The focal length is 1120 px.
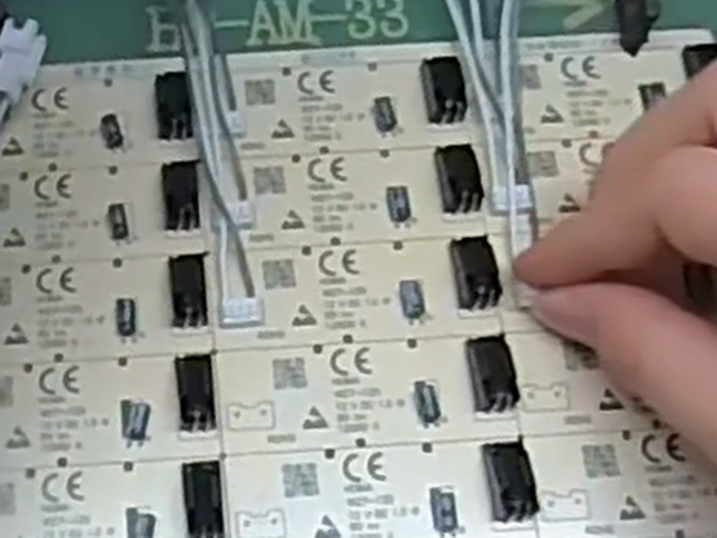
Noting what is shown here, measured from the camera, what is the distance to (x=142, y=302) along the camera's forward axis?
9.88 inches

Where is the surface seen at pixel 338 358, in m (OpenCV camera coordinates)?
(-0.005, 0.020, 0.255)

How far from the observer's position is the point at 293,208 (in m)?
0.268

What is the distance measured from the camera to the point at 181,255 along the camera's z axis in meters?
0.256

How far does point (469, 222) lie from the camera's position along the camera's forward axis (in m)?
0.272

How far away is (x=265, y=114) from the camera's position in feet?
0.905

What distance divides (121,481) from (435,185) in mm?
102

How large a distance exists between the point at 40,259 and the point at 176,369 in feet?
0.138

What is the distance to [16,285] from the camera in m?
0.250

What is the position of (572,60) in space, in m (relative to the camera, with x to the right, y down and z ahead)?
(0.052, -0.051, 0.295)

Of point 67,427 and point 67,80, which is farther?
point 67,80

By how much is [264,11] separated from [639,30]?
9.2cm

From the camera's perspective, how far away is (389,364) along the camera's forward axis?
256mm

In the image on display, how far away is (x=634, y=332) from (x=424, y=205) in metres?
0.059

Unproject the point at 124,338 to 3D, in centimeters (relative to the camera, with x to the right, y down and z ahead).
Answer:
(-5.3, 1.5, 24.8)

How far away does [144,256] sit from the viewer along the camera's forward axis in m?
0.256

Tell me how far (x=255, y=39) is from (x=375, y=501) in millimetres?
119

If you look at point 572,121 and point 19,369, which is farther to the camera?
point 572,121

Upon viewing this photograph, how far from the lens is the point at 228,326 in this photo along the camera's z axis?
253 millimetres

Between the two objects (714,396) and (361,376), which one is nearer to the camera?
(714,396)

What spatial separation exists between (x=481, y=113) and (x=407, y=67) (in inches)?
0.88

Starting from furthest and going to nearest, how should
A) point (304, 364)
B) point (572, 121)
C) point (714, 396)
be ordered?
point (572, 121)
point (304, 364)
point (714, 396)

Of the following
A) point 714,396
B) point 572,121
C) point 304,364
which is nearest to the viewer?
point 714,396
